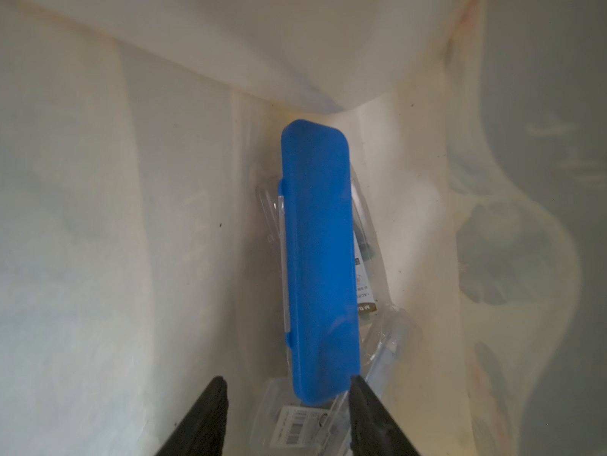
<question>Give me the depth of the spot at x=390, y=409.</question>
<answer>19.4 cm.</answer>
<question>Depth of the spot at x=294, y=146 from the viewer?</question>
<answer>12.6 cm.</answer>
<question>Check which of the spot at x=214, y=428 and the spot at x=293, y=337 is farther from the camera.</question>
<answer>The spot at x=293, y=337.</answer>
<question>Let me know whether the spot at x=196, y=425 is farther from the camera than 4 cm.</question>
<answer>Yes.</answer>
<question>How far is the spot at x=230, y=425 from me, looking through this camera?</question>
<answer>14.1 cm.</answer>
